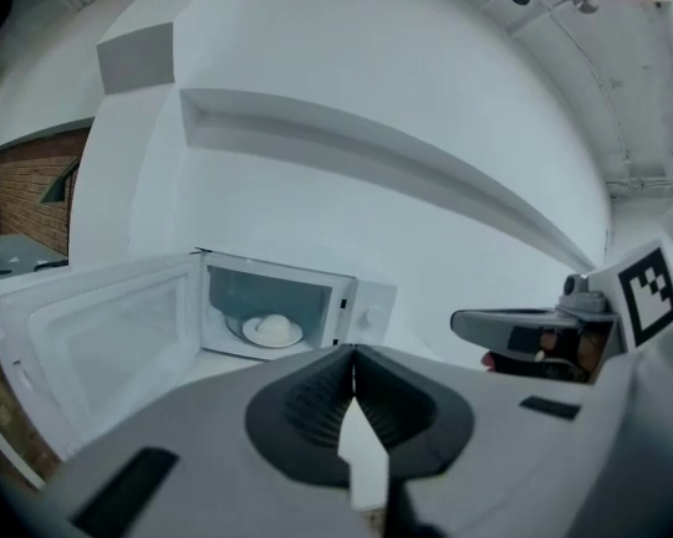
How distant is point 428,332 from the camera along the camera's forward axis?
2.662ft

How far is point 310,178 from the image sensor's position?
61.5 centimetres

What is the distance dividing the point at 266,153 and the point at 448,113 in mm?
689

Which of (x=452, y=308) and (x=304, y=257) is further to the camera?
(x=452, y=308)

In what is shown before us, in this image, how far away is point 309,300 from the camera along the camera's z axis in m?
0.655

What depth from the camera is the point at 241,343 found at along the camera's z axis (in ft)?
1.367

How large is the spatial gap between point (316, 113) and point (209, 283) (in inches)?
22.59

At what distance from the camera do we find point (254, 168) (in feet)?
1.906

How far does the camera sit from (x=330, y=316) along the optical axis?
0.421 metres

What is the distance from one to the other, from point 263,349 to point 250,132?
70.2cm

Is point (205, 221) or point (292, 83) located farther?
point (205, 221)

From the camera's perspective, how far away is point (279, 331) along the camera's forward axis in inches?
18.26

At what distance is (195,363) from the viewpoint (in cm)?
36.1

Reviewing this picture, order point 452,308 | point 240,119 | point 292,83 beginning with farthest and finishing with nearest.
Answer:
point 452,308 > point 240,119 > point 292,83

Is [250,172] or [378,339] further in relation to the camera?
[250,172]

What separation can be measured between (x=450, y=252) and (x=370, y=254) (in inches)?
15.53

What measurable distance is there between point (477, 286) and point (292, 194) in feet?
3.177

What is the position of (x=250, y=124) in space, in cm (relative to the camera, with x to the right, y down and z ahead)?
(-32.5, -51.2, 54.5)

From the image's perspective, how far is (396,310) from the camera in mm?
758

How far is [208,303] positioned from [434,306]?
843 mm

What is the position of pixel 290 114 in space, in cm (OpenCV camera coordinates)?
(-16.7, -51.0, 50.8)

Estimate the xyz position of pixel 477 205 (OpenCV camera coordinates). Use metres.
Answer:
(0.684, -0.303, 0.736)

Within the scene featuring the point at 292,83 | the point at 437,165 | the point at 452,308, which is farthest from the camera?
the point at 452,308
